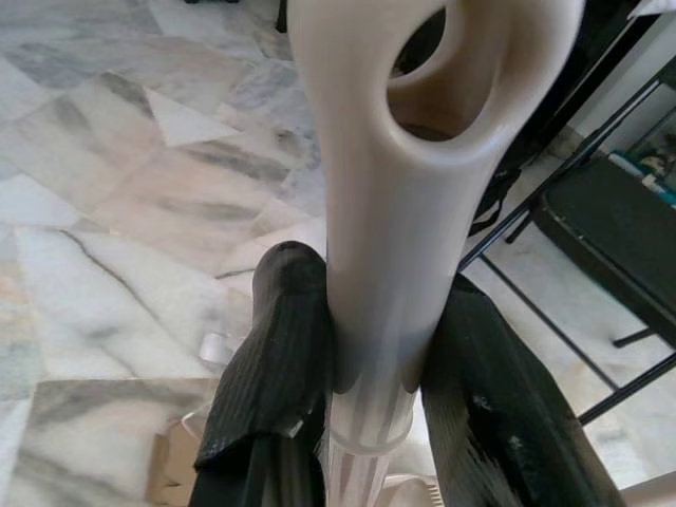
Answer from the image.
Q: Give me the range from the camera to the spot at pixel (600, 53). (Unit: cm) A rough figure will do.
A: 104
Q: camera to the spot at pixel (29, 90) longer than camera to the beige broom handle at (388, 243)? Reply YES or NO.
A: YES
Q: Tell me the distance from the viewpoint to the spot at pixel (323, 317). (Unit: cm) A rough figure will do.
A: 7
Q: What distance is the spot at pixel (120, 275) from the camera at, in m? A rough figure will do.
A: 0.83
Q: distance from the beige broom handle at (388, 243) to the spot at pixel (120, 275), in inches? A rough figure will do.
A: 35
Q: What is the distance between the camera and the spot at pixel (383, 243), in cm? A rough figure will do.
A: 6
